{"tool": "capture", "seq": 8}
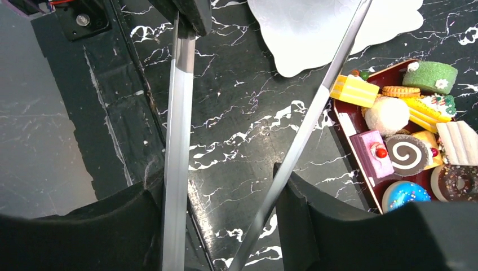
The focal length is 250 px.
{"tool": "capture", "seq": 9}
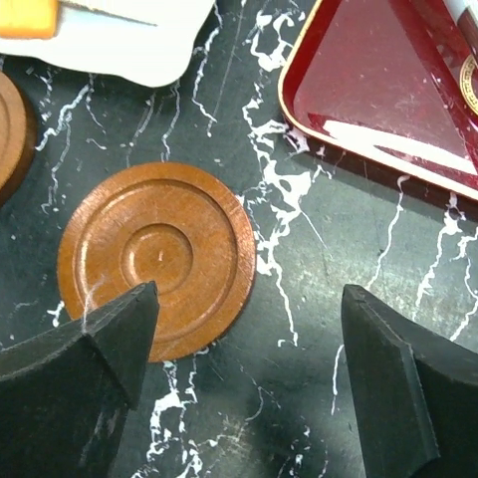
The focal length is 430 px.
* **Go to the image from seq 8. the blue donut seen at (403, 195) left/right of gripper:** right
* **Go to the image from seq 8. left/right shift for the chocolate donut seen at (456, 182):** 0.323 m to the right
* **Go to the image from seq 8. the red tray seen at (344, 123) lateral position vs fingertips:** 0.173 m to the right
